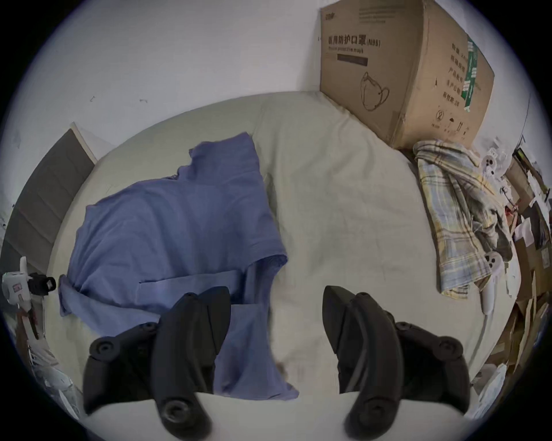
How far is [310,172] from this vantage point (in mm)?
284

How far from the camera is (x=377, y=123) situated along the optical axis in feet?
1.223

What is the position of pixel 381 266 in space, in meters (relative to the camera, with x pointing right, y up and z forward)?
(0.142, -0.061, 0.185)

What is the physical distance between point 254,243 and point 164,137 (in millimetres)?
601

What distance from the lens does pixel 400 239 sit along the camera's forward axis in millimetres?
203

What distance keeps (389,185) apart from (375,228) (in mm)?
117

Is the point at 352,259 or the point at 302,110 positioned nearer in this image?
the point at 352,259

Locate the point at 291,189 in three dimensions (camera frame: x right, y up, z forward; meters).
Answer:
(0.025, 0.052, 0.264)

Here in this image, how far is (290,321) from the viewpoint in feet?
0.526

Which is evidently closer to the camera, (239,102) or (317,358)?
(317,358)

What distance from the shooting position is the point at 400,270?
177mm

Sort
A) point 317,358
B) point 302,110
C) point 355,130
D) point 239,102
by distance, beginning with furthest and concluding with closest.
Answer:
point 239,102 → point 302,110 → point 355,130 → point 317,358

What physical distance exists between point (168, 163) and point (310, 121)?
41.1 cm

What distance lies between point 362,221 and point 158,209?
34.9 cm

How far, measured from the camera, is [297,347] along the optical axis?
143mm

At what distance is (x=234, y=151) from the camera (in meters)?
0.316

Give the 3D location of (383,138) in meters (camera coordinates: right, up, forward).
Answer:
(0.309, 0.237, 0.365)

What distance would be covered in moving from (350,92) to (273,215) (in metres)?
0.575

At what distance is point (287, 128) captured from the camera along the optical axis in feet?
1.272

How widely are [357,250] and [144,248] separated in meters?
0.327

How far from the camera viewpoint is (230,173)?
0.896ft

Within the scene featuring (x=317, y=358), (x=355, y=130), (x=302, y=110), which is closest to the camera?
(x=317, y=358)

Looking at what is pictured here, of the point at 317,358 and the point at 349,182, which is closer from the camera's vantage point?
the point at 317,358
